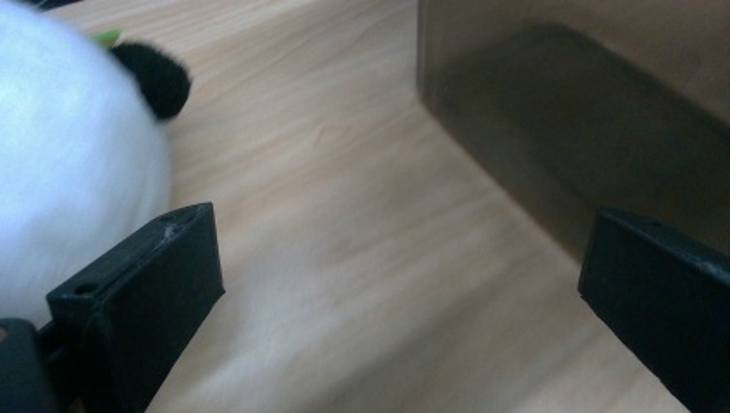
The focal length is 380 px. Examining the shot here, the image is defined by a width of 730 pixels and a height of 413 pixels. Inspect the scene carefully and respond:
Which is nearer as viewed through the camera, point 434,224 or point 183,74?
point 183,74

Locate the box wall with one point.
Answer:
(586, 129)

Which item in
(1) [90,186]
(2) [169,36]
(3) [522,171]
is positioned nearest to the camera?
(1) [90,186]

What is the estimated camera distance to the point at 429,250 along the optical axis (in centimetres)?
15.6

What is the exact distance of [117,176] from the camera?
0.104m

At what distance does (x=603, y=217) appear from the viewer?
83 millimetres

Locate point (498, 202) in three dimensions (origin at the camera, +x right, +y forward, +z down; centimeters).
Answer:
(6.0, 16.9, -0.2)

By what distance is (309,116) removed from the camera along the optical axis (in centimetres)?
19.6

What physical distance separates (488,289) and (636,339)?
0.072 m

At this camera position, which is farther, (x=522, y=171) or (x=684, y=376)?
(x=522, y=171)

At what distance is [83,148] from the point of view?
9.7 cm

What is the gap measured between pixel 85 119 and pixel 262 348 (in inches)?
3.62

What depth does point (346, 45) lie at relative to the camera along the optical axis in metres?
0.226

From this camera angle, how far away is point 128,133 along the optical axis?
0.361ft

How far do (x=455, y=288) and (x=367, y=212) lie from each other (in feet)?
0.161

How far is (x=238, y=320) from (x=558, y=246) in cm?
13.3

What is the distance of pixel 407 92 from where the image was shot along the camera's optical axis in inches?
8.06

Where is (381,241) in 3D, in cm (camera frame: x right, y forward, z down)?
(0.7, 15.9, 1.5)
